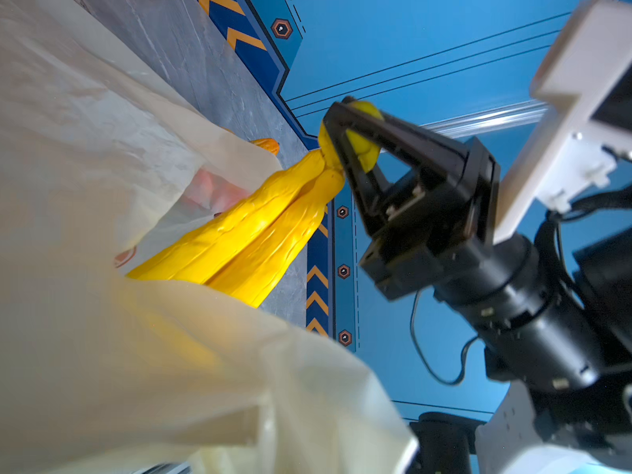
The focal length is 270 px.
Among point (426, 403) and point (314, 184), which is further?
point (426, 403)

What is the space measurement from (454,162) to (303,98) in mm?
716

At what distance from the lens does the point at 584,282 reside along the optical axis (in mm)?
148

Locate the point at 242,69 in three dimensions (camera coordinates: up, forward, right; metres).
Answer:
(0.364, 0.612, -0.172)

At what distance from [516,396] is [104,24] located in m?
0.609

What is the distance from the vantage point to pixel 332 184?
0.640 ft

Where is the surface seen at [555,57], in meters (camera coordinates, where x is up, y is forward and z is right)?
(0.064, 0.100, 0.092)

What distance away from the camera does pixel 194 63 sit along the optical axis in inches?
18.71

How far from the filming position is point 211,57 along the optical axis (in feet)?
1.701

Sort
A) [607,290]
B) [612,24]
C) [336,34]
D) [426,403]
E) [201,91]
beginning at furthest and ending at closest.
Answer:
[426,403] > [336,34] > [201,91] > [607,290] > [612,24]

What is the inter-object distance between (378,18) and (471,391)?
865mm

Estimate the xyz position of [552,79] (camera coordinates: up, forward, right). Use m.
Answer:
(0.056, 0.100, 0.090)

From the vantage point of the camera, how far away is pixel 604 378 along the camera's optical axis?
16.1 cm

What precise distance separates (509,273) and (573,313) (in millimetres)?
49

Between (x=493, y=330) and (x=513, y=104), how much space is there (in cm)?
86.9

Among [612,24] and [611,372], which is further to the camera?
[611,372]

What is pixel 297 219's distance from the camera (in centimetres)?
18.9

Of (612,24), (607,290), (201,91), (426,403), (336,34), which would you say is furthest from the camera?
(426,403)

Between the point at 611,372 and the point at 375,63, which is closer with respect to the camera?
the point at 611,372

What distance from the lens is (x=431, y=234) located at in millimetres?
138

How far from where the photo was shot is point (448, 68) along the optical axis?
0.661m

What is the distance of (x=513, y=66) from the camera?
25.63 inches

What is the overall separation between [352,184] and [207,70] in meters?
0.483
